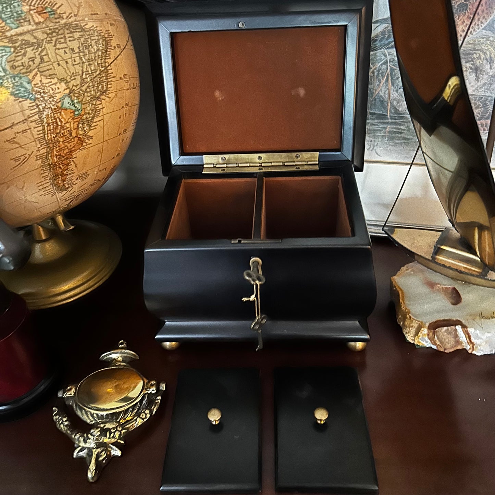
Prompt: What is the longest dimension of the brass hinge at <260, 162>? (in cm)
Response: 11.7 cm

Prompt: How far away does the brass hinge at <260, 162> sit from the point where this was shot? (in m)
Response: 0.687 m

